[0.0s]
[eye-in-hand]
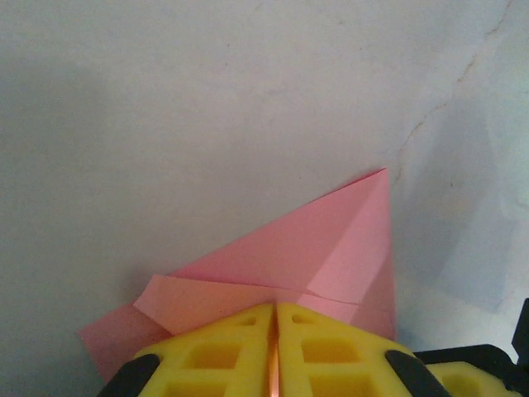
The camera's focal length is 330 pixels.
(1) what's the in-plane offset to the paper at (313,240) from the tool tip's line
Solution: The sideways and vertical offset from the gripper's axis to the paper at (313,240) is 1.3 centimetres to the right and 1.8 centimetres up.
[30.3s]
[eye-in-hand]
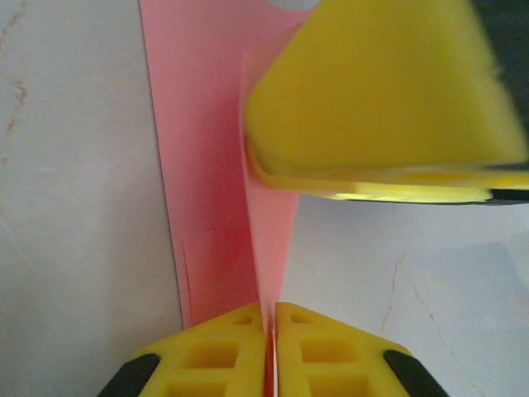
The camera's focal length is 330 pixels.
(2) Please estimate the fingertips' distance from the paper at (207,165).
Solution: The paper at (207,165) sits 5.1 centimetres from the gripper's fingertips.
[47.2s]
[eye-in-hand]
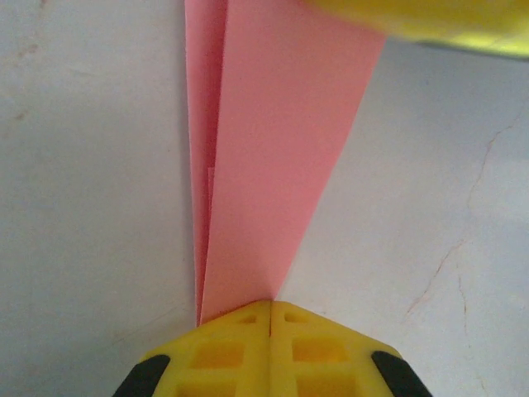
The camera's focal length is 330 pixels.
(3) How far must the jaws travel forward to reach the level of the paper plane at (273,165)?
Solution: For the fingertips to be even with the paper plane at (273,165), the arm must advance 1.0 centimetres.
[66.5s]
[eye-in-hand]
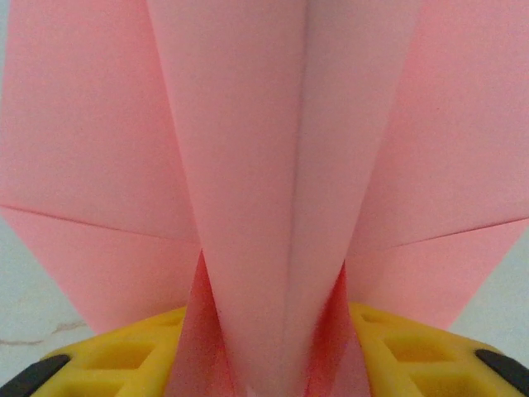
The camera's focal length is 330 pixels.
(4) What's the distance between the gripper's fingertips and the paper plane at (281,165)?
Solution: The paper plane at (281,165) sits 5.2 centimetres from the gripper's fingertips.
